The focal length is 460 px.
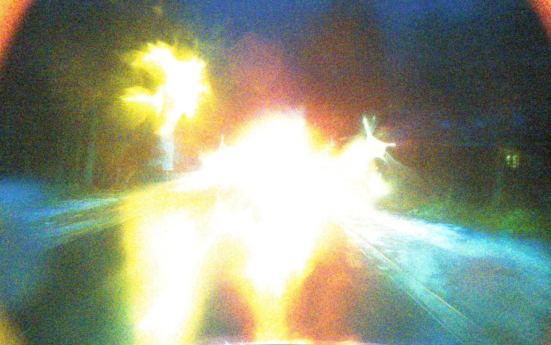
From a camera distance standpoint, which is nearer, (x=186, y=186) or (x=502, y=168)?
(x=502, y=168)

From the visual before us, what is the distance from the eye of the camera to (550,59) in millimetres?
26768

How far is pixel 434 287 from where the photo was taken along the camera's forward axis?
6026mm

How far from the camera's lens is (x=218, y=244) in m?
9.66

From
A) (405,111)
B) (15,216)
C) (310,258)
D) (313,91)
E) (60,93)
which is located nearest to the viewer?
(310,258)

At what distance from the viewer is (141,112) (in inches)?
925

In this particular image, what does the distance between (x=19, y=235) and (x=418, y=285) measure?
8.95m

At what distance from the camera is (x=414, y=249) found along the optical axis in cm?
850

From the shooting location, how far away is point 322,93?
50.3m

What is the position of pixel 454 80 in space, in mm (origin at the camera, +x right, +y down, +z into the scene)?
(7326, -3578, 19428)

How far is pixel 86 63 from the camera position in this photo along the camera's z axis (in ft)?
81.0

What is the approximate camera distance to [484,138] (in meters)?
20.7

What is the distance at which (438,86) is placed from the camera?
22926 mm

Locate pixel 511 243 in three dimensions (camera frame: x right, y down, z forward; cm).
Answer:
(477, 145, 955)

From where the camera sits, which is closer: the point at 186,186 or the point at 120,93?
the point at 120,93

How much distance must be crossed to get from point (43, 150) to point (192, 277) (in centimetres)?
4949

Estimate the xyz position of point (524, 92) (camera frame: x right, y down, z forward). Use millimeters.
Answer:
(10475, -3162, 19857)

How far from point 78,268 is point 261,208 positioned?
8.41 metres

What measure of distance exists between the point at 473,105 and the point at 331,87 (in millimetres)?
29262

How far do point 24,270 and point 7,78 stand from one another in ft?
60.9

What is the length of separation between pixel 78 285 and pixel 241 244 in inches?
152

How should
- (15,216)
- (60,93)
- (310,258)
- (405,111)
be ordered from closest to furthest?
(310,258) → (15,216) → (60,93) → (405,111)
